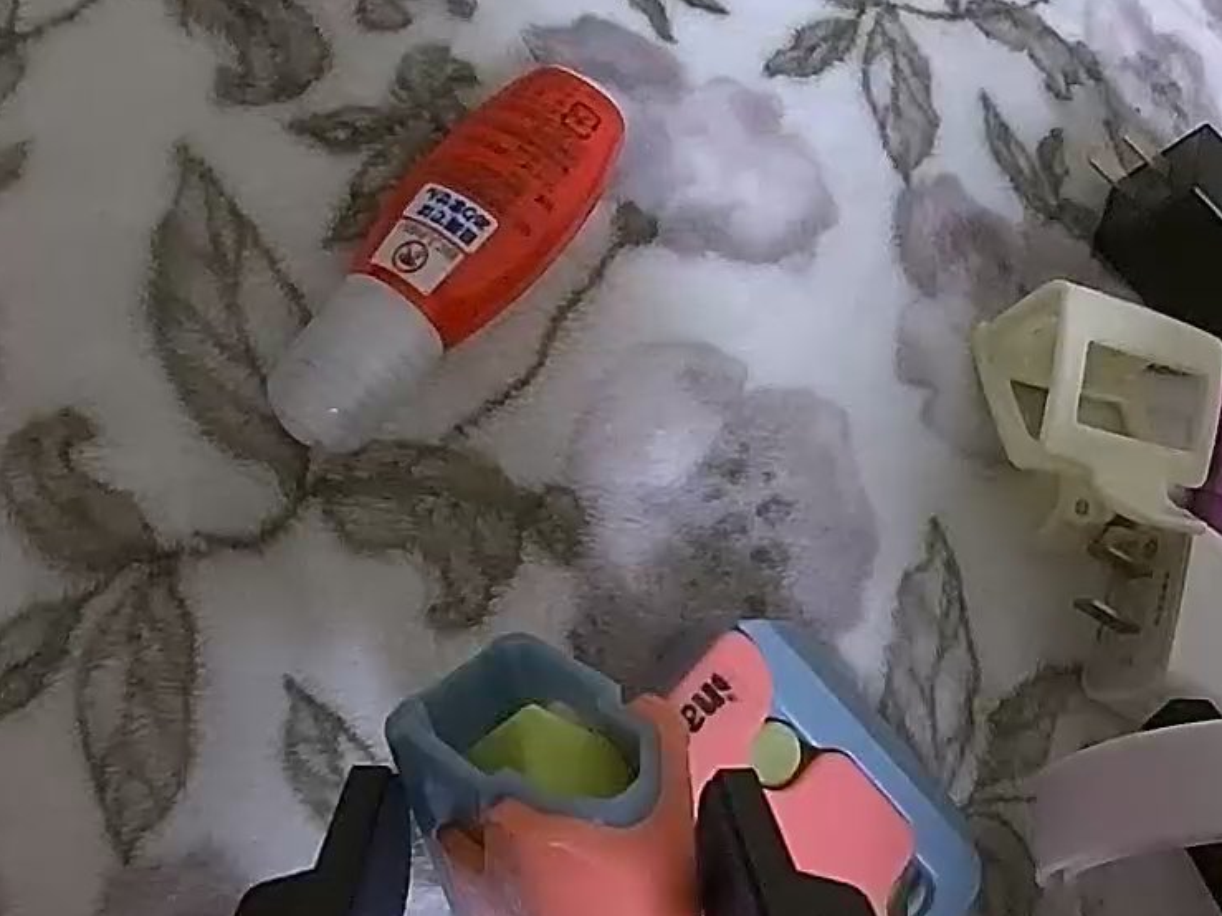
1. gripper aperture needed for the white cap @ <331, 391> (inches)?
The white cap @ <331, 391> has a width of 0.7 inches.
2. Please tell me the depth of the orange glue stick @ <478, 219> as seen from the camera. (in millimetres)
Looking through the camera, the orange glue stick @ <478, 219> is about 151 millimetres away.
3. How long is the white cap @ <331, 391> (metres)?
The maximum extent of the white cap @ <331, 391> is roughly 0.027 metres.
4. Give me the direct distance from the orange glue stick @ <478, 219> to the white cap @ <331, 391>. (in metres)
The orange glue stick @ <478, 219> and the white cap @ <331, 391> are 0.035 metres apart.
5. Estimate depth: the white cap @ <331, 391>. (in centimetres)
The z-distance from the camera to the white cap @ <331, 391> is 14.9 centimetres.
